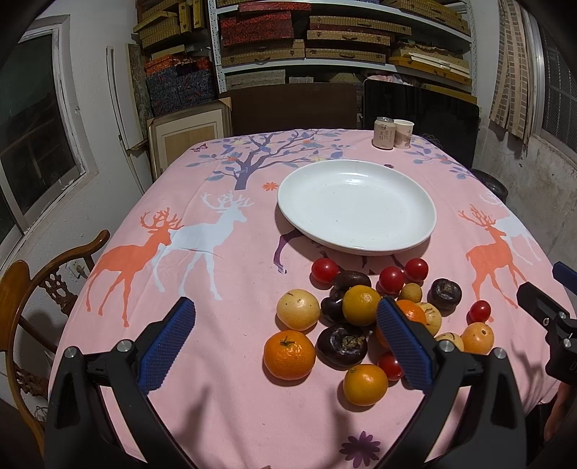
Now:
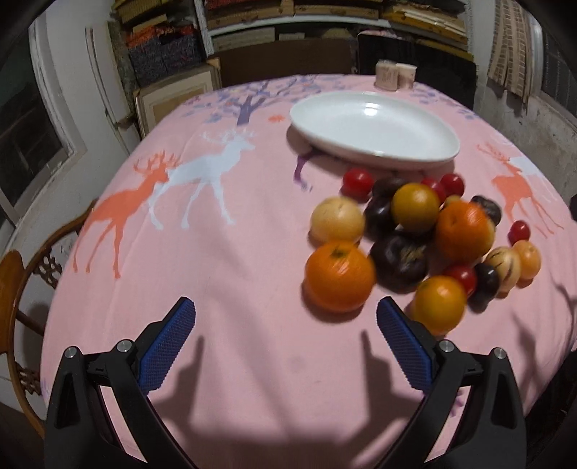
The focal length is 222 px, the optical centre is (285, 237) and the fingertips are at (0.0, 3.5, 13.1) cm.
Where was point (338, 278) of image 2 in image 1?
[284, 360]
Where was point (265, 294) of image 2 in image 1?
[236, 359]
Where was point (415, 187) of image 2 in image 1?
[362, 289]
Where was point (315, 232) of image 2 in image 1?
[279, 317]
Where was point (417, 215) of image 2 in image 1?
[359, 314]
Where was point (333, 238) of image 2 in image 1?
[290, 325]
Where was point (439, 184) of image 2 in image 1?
[402, 271]
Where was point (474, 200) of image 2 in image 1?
[434, 285]
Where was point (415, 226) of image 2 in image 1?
[358, 321]
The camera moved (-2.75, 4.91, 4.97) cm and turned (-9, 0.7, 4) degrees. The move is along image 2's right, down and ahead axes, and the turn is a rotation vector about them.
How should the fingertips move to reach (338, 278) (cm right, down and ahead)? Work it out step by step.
In image 1: (284, 360)
Lens distortion: large, but it mostly cancels out here
Corrected for the turn = (284, 360) rotated by (9, -0.7, -4) degrees = (288, 318)
Shift in x = 288 − 338 = -50 px
Pixels from centre = 288 − 285 = 3 px
Depth = (focal length × move right − pixels from centre × move ahead) ÷ shift = (222 × (-2.75) − 3 × 4.97) ÷ (-50) = (-610.5 − 14.91) ÷ (-50) = -625.41 ÷ (-50) = 12.5 cm
Right of the camera = (x − centre x) × depth ÷ focal length = (338 − 285) × 12.5 ÷ 222 = 3.0 cm
Down from the camera = (y − centre y) × depth ÷ focal length = (278 − 237) × 12.5 ÷ 222 = 2.3 cm
From the fingertips = (right, down, depth) − fingertips = (3.0, 2.3, 12.5) − (0.0, 3.5, 13.1) = (3.0, -1.2, -0.6) cm
If I closed now, would that point be between the fingertips? maybe
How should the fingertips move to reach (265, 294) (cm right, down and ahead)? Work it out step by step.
In image 1: (236, 359)
Lens distortion: too large to triangulate
Depth ≈ 15.4 cm
Right of the camera = (x − centre x) × depth ÷ focal length = (265 − 285) × 15.4 ÷ 222 = -1.4 cm
Down from the camera = (y − centre y) × depth ÷ focal length = (294 − 237) × 15.4 ÷ 222 = 4.0 cm
From the fingertips = (right, down, depth) − fingertips = (-1.4, 4.0, 15.4) − (0.0, 3.5, 13.1) = (-1.4, 0.5, 2.3) cm
If I closed now, would that point be between the fingertips? no
